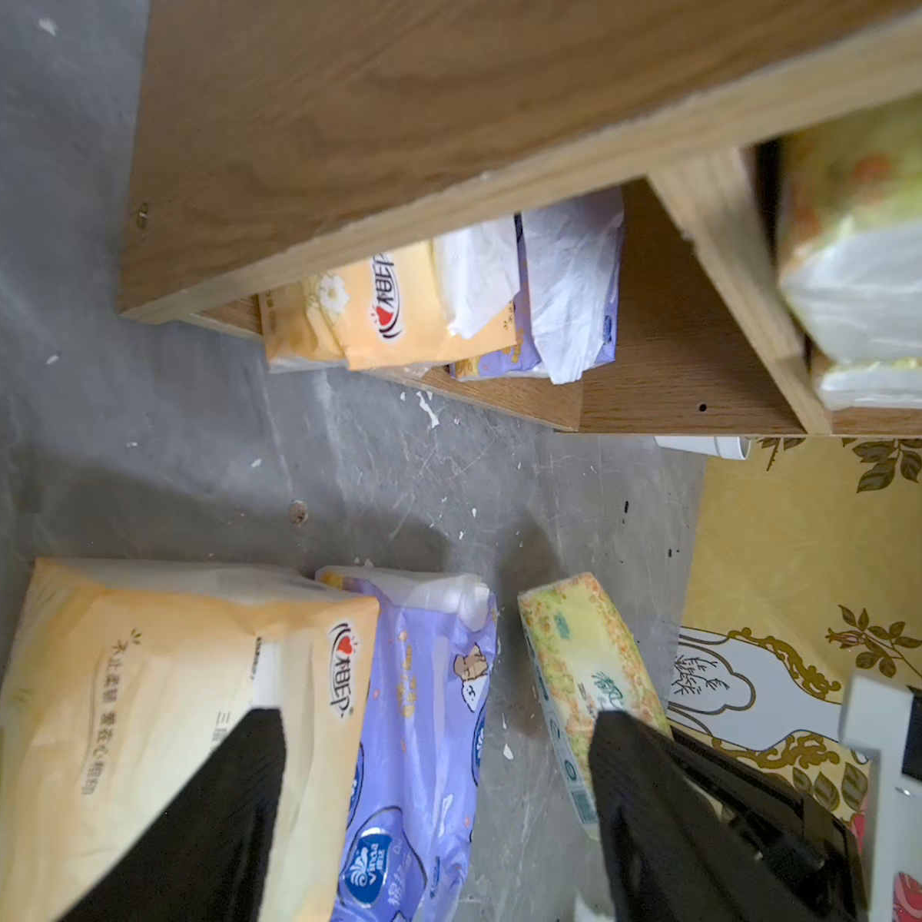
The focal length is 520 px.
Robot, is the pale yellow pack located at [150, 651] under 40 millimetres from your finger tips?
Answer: no
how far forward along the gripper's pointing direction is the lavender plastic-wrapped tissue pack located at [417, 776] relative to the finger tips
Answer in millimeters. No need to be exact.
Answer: 65 millimetres
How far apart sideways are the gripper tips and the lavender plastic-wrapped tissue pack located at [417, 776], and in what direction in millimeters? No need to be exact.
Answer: 4 millimetres to the left
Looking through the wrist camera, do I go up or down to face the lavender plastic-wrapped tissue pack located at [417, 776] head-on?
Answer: down
